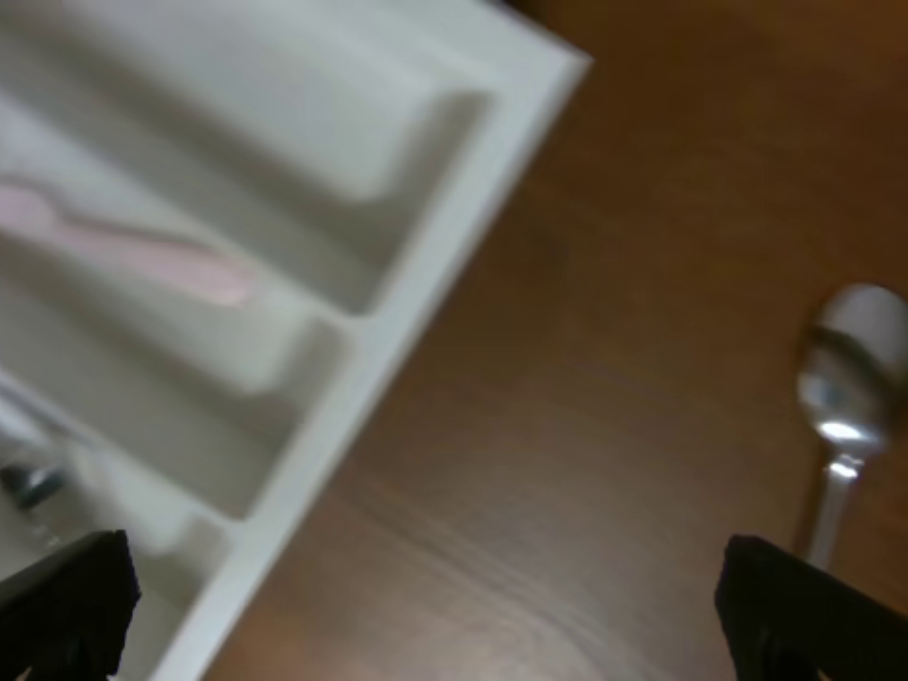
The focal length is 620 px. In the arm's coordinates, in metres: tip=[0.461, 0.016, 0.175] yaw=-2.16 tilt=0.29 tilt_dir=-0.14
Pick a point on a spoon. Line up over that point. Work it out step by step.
Spoon: at (865, 356)
Going straight down, the gripper lands at: (476, 347)
Gap right in the picture ~ 0.159 m
Gap up in the picture ~ 0.002 m
Picture right, in the arm's axes = (cos(yaw), sin(yaw)) = (cos(-2.16), sin(-2.16)) = (-0.556, -0.831)
Picture up, in the arm's axes = (-sin(yaw), cos(yaw)) = (0.831, -0.556)
Move = gap right * picture right + gap up * picture up = 0.159 * (-0.556, -0.831) + 0.002 * (0.831, -0.556) = (-0.087, -0.133) m
Target = tip + move = (0.461, 0.016) + (-0.087, -0.133) = (0.374, -0.117) m
Distance to move = sqrt((-0.087)**2 + (-0.133)**2) = 0.159 m
Lined up already (within 0.02 m)? 0.159 >= 0.02, so no
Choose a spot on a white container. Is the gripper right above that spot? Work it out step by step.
White container: at (305, 133)
Going straight down, the gripper lands at: (476, 347)
Gap right in the picture ~ -0.076 m
Gap up in the picture ~ 0.094 m
Picture right, in the arm's axes = (cos(yaw), sin(yaw)) = (cos(-2.16), sin(-2.16)) = (-0.556, -0.831)
Picture up, in the arm's axes = (-sin(yaw), cos(yaw)) = (0.831, -0.556)
Move = gap right * picture right + gap up * picture up = -0.076 * (-0.556, -0.831) + 0.094 * (0.831, -0.556) = (0.120, 0.011) m
Target = tip + move = (0.461, 0.016) + (0.120, 0.011) = (0.581, 0.027) m
Distance to move = sqrt(0.120**2 + 0.011**2) = 0.121 m
Lined up (within 0.02 m)? 0.121 >= 0.02, so no
